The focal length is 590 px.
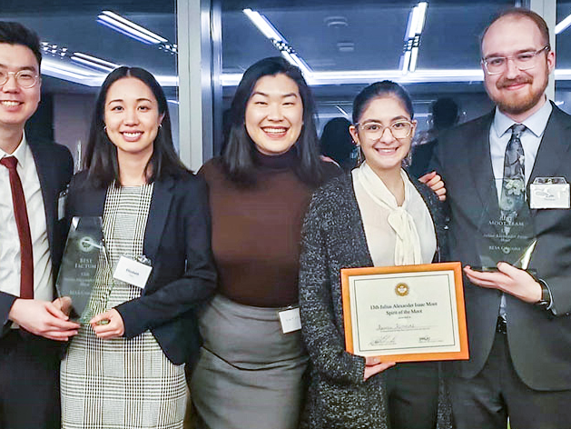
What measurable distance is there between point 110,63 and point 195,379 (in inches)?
75.6

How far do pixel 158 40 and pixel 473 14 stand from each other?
1.69 metres

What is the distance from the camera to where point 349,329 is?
179 cm

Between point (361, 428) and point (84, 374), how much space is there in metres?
0.88

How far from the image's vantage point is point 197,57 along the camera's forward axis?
9.46 ft

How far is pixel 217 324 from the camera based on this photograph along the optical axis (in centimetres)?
201

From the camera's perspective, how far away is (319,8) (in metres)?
3.23

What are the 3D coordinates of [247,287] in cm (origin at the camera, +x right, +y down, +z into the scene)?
(-13, 25, 199)

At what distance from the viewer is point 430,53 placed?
3.49 m

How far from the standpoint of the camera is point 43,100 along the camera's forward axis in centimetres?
285

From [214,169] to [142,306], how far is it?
59 centimetres

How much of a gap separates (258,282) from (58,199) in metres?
0.72

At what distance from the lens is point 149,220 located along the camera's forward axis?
1.88 m

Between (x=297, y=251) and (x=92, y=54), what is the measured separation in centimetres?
196

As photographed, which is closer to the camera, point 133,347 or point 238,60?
point 133,347

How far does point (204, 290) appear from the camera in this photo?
1923 mm

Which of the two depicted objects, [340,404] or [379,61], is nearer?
[340,404]

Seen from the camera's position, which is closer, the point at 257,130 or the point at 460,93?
the point at 257,130

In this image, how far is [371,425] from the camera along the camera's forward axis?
1.81 meters

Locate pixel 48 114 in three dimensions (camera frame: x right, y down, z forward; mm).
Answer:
(-1204, -505, 2978)

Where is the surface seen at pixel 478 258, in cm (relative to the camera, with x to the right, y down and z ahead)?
(60, 14, 186)
